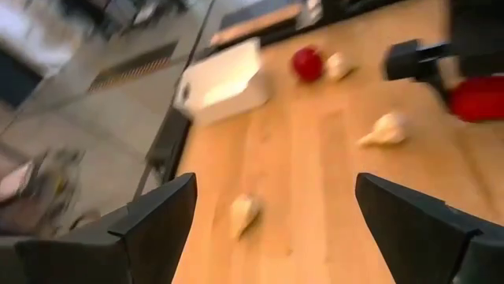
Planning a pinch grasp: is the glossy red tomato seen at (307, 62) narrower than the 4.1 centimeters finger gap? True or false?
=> False
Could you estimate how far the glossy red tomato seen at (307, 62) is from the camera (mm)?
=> 506
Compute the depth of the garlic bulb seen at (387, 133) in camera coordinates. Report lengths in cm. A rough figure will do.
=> 36
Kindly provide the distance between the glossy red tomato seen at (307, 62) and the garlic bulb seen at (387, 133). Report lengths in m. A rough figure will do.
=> 0.22
